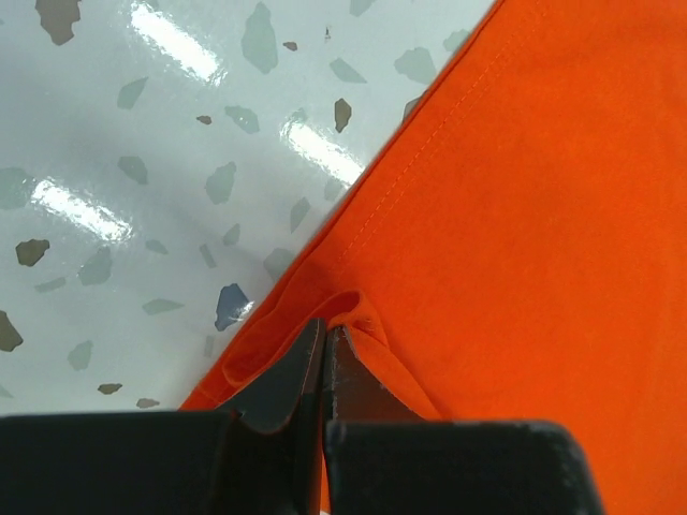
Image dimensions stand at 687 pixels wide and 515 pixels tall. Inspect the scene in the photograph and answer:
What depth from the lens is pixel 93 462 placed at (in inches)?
1.23

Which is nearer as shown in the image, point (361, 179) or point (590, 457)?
point (361, 179)

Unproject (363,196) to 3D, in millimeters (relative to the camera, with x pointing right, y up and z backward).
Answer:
(5, 27, -178)

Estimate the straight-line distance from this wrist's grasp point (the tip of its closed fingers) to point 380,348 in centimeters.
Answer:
5.1

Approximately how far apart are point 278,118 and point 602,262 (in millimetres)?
185

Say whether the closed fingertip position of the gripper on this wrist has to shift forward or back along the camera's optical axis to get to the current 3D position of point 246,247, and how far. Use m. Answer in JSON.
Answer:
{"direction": "forward", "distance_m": 0.023}

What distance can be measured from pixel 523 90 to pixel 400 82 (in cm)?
5.8

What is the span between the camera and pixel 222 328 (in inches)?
7.03

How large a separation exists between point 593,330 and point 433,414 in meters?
0.106

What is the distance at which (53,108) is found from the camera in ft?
0.458

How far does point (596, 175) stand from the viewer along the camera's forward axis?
0.207m

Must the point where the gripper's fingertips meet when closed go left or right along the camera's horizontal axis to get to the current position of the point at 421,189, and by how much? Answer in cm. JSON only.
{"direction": "right", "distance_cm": 3.9}

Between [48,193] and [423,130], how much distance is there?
0.473 feet

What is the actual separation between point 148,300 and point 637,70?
243 millimetres

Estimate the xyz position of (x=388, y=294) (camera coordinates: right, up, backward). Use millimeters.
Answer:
(17, -15, -193)

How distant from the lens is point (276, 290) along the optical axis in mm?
180

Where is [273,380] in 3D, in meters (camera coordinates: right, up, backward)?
(-0.017, -0.026, -0.091)

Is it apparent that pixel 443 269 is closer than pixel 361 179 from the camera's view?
No

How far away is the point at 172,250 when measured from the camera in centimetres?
16.4

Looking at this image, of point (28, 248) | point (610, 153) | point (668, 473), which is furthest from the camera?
point (668, 473)

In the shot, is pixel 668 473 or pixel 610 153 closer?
pixel 610 153

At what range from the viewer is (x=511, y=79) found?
180 millimetres

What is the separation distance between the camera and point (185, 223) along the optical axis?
16.2 centimetres

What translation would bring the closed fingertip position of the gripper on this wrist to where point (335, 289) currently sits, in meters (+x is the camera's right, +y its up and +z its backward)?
(0.002, 0.012, -0.038)

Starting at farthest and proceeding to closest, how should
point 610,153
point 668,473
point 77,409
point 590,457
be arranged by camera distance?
point 668,473, point 590,457, point 610,153, point 77,409

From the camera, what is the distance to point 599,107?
0.644 feet
